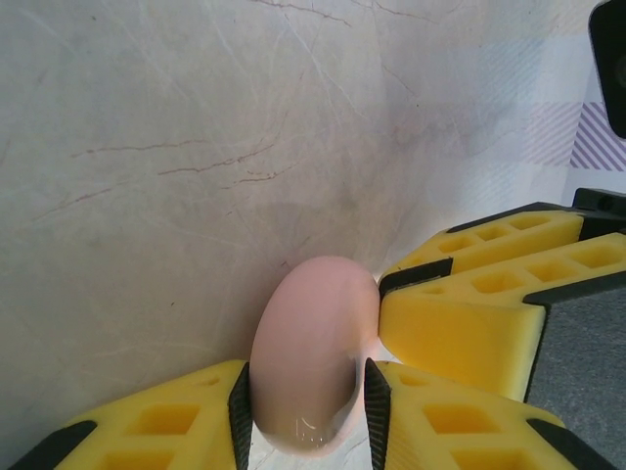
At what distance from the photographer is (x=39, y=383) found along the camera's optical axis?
6.1 cm

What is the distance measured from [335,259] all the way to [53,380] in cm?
6.4

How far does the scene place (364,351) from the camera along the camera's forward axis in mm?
97

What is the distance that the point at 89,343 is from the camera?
66 mm

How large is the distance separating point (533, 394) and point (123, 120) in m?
0.097

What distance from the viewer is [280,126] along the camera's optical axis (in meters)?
0.090

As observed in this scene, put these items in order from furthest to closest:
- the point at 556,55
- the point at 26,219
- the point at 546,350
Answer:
the point at 556,55 → the point at 546,350 → the point at 26,219

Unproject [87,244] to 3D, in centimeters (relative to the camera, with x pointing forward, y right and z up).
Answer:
(6.3, -3.6, -0.1)

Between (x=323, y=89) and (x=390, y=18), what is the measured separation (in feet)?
0.128

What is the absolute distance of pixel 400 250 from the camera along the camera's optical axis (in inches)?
6.04

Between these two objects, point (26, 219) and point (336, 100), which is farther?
point (336, 100)

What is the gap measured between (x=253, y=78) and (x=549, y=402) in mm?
95

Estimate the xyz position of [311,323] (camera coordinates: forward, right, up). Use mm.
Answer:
(81, 1, -18)

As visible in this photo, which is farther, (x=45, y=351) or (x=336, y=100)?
(x=336, y=100)

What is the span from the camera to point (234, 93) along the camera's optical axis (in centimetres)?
7.8

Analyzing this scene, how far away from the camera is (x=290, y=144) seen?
3.68 inches

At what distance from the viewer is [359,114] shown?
0.113 m

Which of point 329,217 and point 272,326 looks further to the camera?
point 329,217

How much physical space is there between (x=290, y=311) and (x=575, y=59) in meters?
0.426

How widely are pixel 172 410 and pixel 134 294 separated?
0.072ft

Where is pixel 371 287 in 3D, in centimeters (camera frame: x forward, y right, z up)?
(10.3, 1.7, -1.4)

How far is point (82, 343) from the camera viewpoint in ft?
0.214

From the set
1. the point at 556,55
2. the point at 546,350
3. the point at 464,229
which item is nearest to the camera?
the point at 546,350
